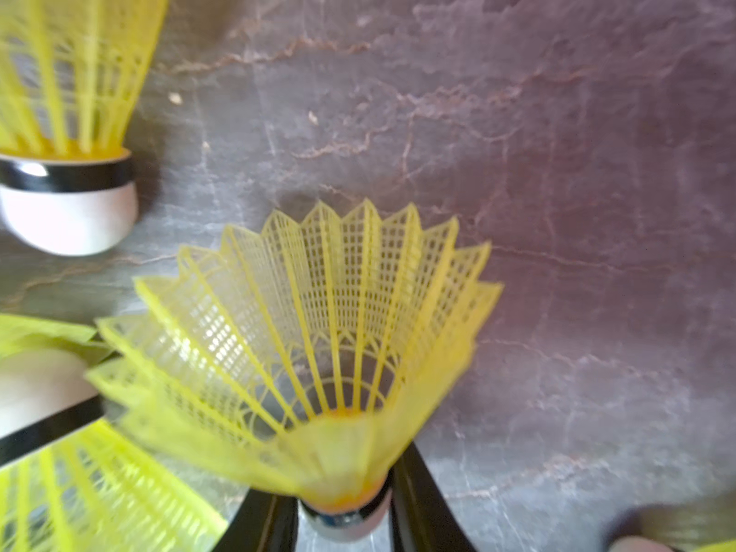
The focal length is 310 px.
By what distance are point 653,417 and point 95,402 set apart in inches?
7.54

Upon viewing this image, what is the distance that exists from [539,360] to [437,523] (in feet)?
0.24

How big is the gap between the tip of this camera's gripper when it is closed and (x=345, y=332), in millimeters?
32

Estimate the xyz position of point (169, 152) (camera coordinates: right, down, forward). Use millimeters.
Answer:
(-58, -33, 84)

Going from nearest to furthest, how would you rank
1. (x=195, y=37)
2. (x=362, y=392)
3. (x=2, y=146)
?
(x=2, y=146)
(x=195, y=37)
(x=362, y=392)

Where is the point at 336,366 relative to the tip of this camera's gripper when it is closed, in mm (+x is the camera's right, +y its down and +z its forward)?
(-3, -21, 8)

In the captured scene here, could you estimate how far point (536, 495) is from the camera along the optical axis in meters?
0.13

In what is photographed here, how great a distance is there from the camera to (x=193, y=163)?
85mm

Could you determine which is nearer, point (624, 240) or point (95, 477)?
point (95, 477)

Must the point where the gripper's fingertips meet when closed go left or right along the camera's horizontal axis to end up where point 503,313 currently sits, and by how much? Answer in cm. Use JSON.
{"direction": "right", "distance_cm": 5.3}

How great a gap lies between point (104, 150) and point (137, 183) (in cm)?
1.8

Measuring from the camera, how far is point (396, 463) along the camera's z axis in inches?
3.12

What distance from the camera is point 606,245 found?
0.11 metres

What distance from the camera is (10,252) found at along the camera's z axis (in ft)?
0.27

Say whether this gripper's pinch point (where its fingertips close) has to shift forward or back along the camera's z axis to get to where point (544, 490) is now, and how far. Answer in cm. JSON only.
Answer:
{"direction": "forward", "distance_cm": 3.2}

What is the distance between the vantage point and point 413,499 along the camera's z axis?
6.8 cm

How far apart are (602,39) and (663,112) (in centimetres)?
2.9

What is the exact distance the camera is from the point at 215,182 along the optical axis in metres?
0.09

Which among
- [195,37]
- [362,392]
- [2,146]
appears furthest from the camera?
[362,392]

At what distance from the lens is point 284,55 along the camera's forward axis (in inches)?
3.29

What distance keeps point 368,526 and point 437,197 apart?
0.282ft

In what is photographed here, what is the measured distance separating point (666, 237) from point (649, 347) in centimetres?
3.7

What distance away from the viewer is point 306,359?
0.10 meters

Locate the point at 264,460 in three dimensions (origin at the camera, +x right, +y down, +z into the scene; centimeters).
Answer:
(-2.7, 4.4, 7.7)

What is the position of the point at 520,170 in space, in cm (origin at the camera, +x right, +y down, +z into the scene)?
(4.7, -3.1, 10.0)

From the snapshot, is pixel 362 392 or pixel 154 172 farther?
pixel 362 392

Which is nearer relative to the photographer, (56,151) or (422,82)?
(56,151)
